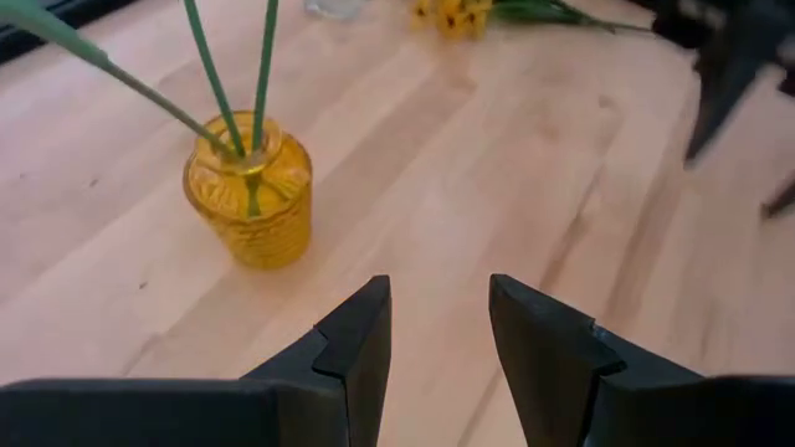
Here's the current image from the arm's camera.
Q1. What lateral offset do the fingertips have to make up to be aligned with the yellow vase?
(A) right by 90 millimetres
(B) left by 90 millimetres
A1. B

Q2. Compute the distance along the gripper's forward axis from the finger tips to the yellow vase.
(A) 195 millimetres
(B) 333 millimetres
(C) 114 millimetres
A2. C

